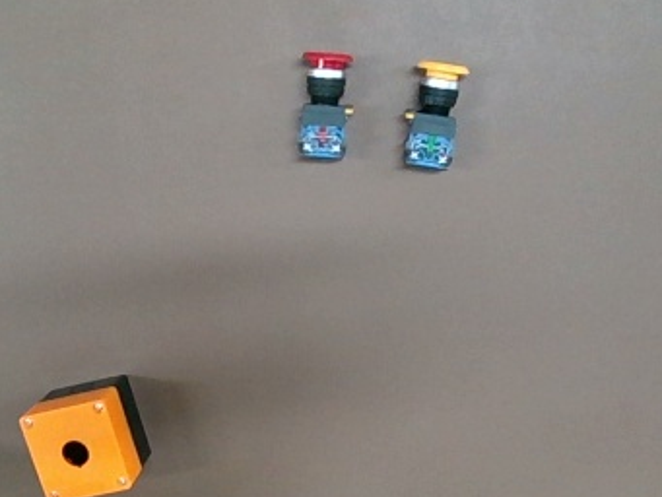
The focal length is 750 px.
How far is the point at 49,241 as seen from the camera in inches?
24.25

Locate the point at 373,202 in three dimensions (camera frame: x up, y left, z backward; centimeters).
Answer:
(3.5, -3.4, -60.2)

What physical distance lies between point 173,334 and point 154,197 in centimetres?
11.5

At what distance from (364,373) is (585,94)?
0.924 feet

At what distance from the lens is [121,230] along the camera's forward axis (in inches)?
24.12

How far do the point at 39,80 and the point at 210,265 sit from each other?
0.195 metres

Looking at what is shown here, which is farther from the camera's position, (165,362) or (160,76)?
(165,362)

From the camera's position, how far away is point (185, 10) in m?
0.583

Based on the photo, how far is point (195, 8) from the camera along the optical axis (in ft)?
1.910

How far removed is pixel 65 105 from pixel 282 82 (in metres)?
0.172

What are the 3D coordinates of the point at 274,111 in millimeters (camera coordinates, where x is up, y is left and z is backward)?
(105, 44, -593)

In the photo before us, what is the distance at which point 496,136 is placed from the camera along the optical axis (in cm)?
59.0

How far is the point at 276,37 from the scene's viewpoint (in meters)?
0.584

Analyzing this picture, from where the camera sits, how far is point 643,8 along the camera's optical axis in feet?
1.870

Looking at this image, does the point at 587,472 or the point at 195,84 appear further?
the point at 587,472

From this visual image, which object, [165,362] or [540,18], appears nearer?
[540,18]

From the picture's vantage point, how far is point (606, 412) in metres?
0.625

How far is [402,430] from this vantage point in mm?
633

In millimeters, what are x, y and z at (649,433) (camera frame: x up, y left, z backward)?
(-158, -270, -626)

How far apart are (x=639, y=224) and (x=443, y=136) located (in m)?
0.177

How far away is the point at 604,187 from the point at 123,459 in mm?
434
